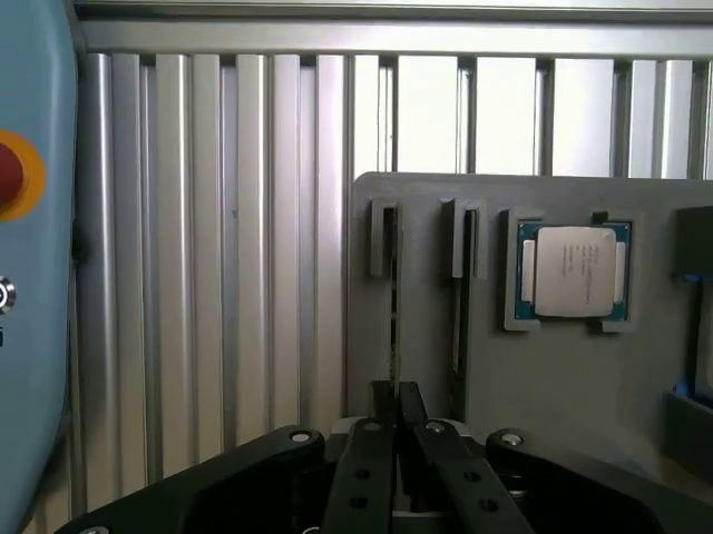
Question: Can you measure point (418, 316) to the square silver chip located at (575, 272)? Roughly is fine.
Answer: 0.08 m

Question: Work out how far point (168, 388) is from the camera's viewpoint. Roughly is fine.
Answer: 0.22 m

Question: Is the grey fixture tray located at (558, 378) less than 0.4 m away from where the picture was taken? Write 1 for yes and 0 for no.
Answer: 1

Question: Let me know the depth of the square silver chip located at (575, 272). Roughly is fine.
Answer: 0.20 m

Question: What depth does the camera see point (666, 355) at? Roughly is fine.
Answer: 0.22 m

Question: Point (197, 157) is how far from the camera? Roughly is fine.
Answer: 0.22 m

